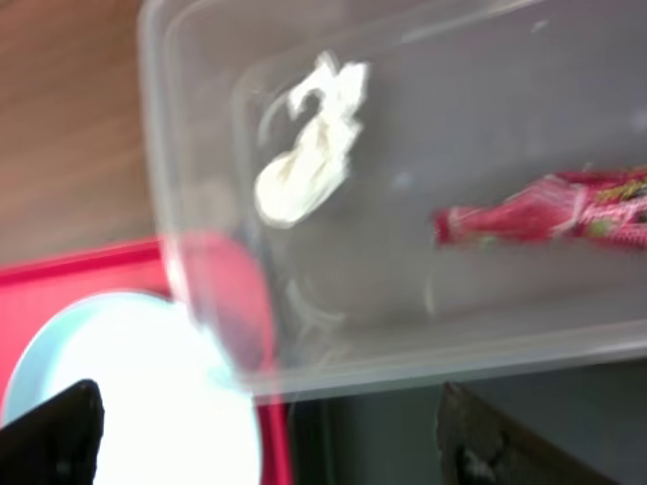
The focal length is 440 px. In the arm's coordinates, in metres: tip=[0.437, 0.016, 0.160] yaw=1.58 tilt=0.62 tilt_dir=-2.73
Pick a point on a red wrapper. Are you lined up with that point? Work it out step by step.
Red wrapper: at (624, 208)
Going straight down, the gripper lands at: (346, 340)
Offset right in the image ~ 0.137 m
Offset up in the image ~ 0.068 m
Image right, in the arm's axes = (cos(yaw), sin(yaw)) = (cos(1.58), sin(1.58)) = (-0.009, 1.000)
Image up, in the arm's axes = (-sin(yaw), cos(yaw)) = (-1.000, -0.009)
Move = offset right * image right + offset up * image up = 0.137 * (-0.009, 1.000) + 0.068 * (-1.000, -0.009) = (-0.069, 0.136) m
Target = tip + move = (0.437, 0.016) + (-0.069, 0.136) = (0.368, 0.152) m
Length of the move = sqrt((-0.069)**2 + 0.136**2) = 0.153 m
Lined up (within 0.02 m)? 0.153 >= 0.02, so no
